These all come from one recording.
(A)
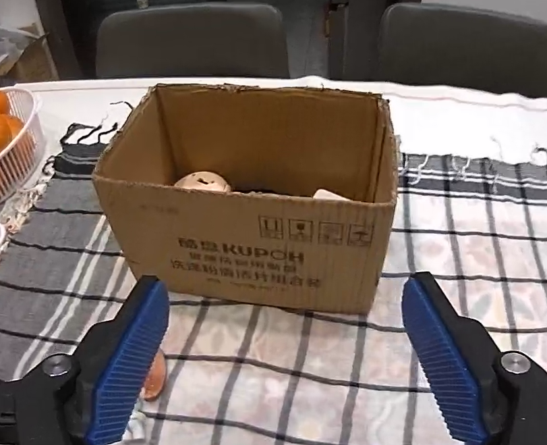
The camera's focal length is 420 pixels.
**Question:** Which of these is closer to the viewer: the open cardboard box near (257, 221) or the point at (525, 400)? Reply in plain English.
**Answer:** Of the open cardboard box near (257, 221) and the point at (525, 400), nearest the camera position is the point at (525, 400).

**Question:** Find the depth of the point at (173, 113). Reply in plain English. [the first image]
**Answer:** By my estimate, the point at (173, 113) is 40.9 cm from the camera.

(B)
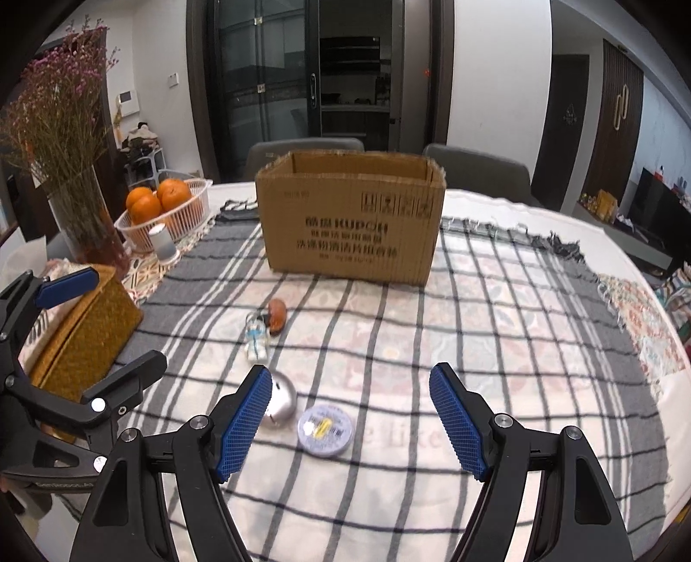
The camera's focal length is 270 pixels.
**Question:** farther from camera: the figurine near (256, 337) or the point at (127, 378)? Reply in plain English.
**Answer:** Of the pair the figurine near (256, 337) and the point at (127, 378), the one farther out is the figurine near (256, 337).

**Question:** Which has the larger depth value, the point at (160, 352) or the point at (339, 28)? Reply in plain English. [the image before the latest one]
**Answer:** As for the point at (160, 352) and the point at (339, 28), the farther away is the point at (339, 28).

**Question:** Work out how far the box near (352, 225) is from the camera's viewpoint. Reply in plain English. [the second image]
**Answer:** Along the camera's viewing axis, the box near (352, 225) is 31.1 cm out.

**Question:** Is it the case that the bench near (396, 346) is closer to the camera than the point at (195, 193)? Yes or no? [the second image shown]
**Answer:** yes

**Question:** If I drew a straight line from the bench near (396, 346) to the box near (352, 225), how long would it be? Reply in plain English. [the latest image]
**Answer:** The actual distance between the bench near (396, 346) and the box near (352, 225) is close to 15.0 cm.

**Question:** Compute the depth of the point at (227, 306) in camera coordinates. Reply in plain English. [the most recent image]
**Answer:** The point at (227, 306) sits 34.2 cm from the camera.

